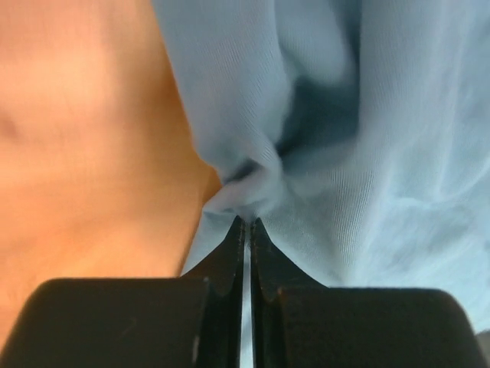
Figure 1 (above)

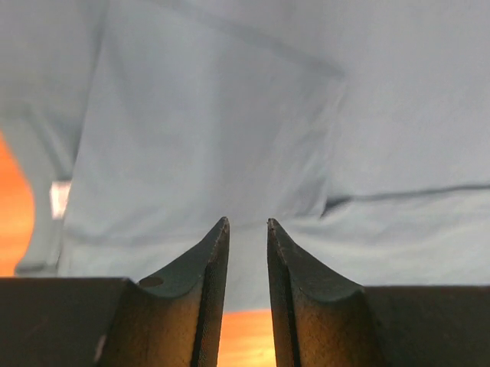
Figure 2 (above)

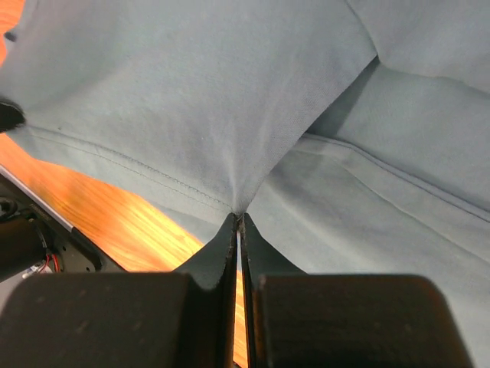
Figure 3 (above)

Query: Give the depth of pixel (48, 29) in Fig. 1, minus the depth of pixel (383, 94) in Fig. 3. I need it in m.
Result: -0.058 m
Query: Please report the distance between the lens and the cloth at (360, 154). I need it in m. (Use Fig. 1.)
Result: 0.135 m
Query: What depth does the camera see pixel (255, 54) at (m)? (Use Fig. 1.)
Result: 0.114 m
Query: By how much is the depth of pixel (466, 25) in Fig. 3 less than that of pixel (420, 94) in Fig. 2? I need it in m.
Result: 0.135 m
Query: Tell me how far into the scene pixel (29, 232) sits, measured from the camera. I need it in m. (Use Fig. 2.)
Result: 0.259 m
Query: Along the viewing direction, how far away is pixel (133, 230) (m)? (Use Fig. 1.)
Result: 0.146 m
